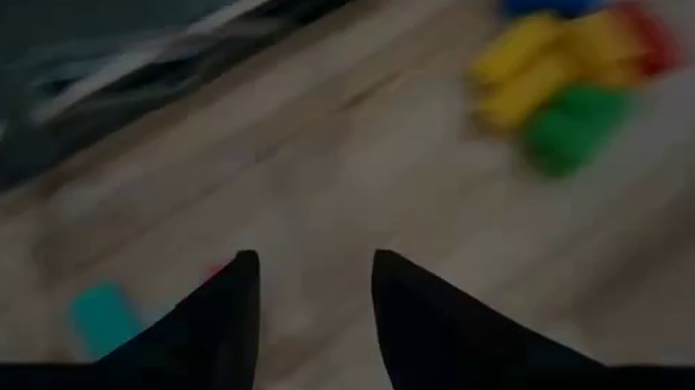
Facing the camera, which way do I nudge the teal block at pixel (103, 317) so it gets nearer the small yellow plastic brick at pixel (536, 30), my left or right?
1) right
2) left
2
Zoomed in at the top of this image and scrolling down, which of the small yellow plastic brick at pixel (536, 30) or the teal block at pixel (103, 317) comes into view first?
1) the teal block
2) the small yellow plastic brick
2
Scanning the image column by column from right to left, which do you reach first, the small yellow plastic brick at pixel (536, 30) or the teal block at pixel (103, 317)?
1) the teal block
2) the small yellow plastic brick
2
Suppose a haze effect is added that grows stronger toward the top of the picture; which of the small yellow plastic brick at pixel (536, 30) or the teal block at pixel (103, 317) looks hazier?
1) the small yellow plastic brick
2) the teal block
1
